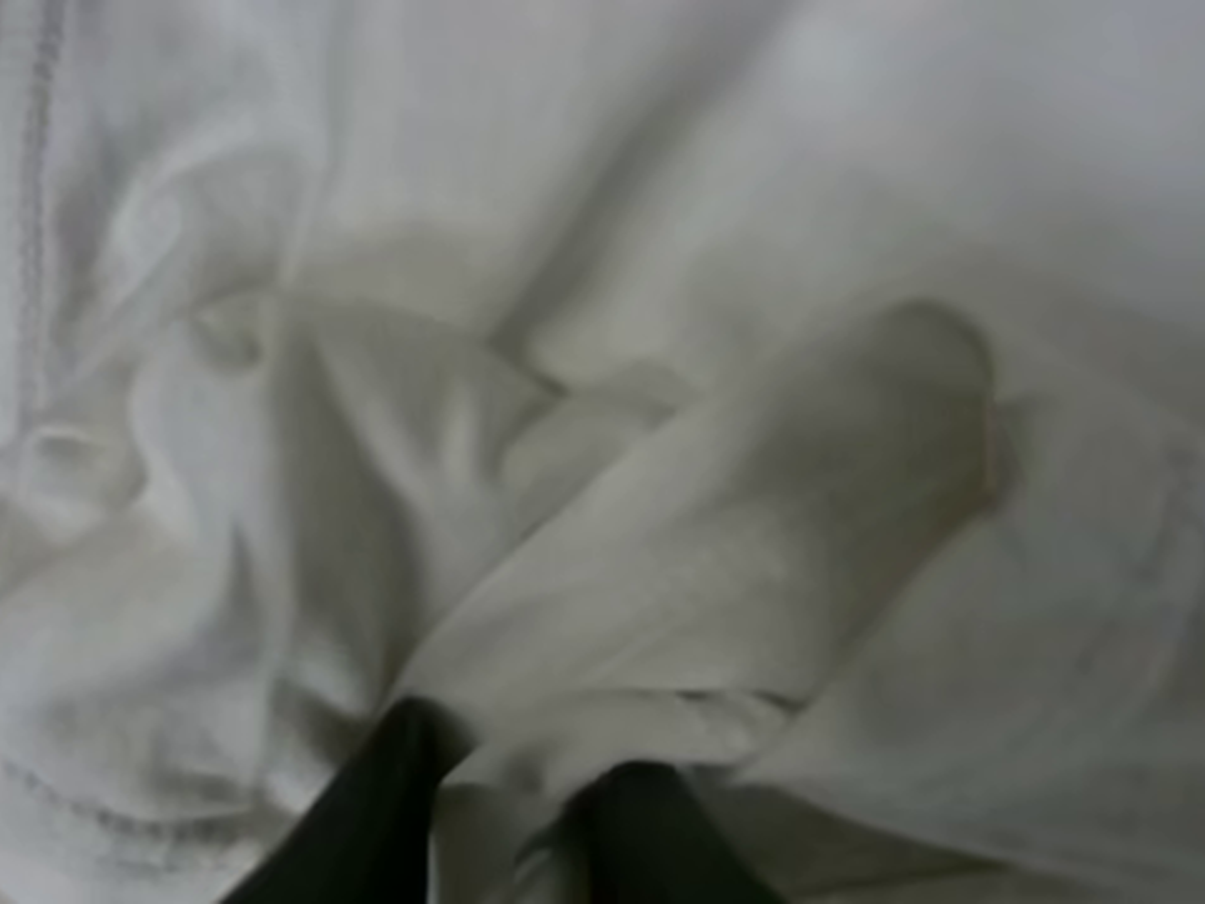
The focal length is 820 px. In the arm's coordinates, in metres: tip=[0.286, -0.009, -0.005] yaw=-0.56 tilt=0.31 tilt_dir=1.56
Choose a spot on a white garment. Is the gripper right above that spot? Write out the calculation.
White garment: pixel (433, 403)
Spot straight below the gripper: (507, 742)
Offset right in the image ≈ -0.007 m
Offset up in the image ≈ 0.040 m
Image right, in the arm's axes = (cos(yaw), sin(yaw)) = (cos(-0.56), sin(-0.56)) = (0.847, -0.531)
Image up, in the arm's axes = (-sin(yaw), cos(yaw)) = (0.531, 0.847)
Move = offset right * image right + offset up * image up = -0.007 * (0.847, -0.531) + 0.040 * (0.531, 0.847) = (0.015, 0.038) m
Target = tip + move = (0.286, -0.009) + (0.015, 0.038) = (0.301, 0.029) m
Length of the move = sqrt(0.015^2 + 0.038^2) = 0.041 m
Lined up (within 0.02 m)? 0.041 >= 0.02, so no
